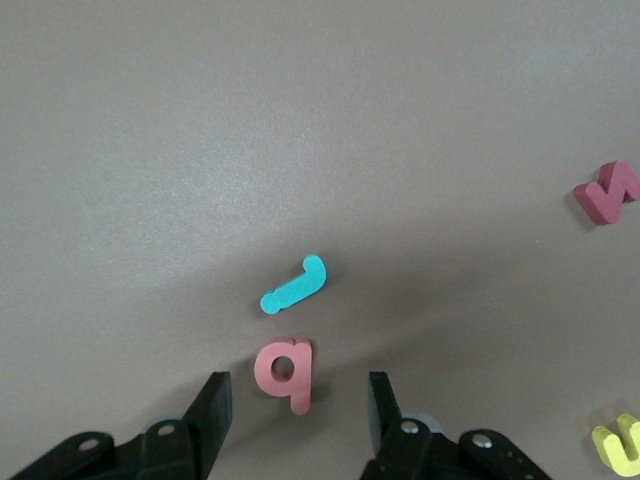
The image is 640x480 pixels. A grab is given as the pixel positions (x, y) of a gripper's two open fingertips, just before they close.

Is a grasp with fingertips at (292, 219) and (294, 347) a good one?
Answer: No

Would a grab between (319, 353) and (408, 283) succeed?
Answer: No

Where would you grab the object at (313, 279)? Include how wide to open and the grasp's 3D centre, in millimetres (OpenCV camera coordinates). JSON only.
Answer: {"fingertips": [[269, 256], [321, 315]], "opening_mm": 35, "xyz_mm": [-12, 19, 174]}

